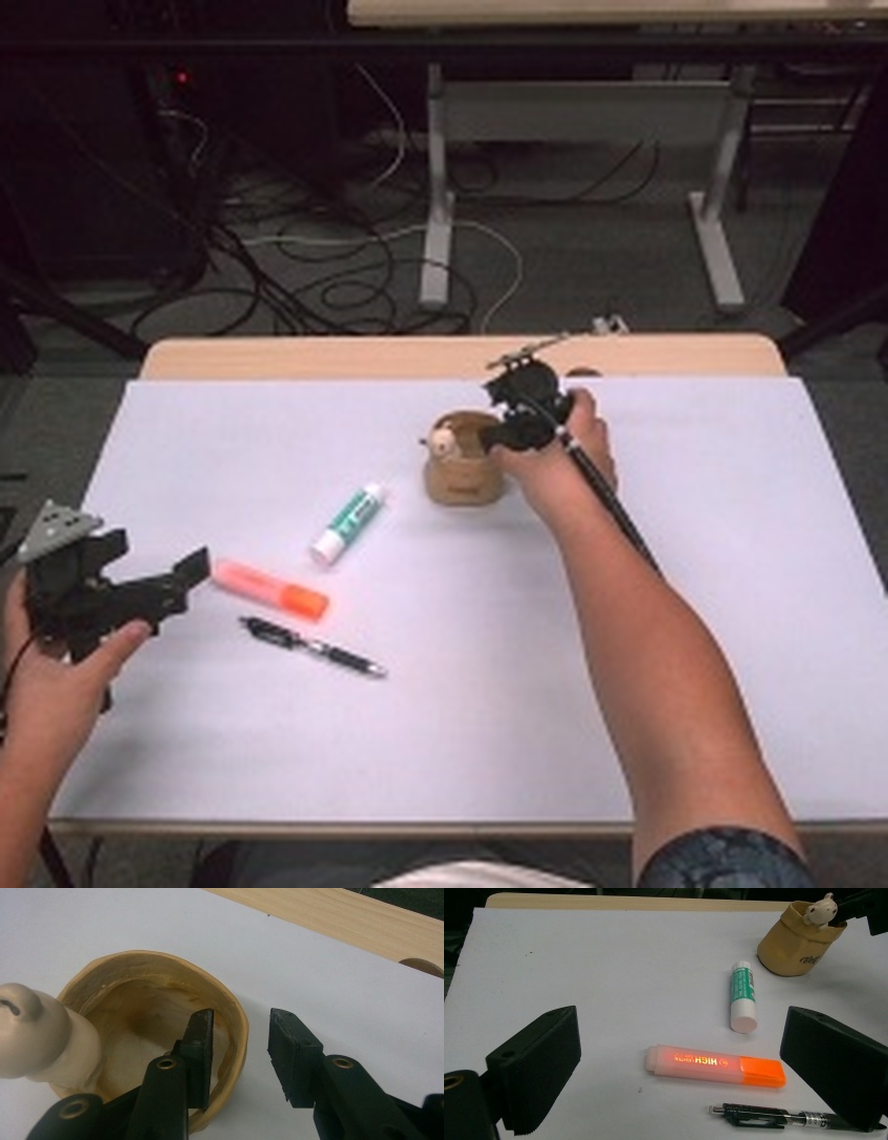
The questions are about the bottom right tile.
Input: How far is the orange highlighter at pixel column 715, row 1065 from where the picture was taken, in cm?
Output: It's roughly 19 cm from the lens.
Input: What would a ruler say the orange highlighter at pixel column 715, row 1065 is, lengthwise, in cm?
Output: Maybe 12 cm.
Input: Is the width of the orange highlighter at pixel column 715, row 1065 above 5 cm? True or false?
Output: false
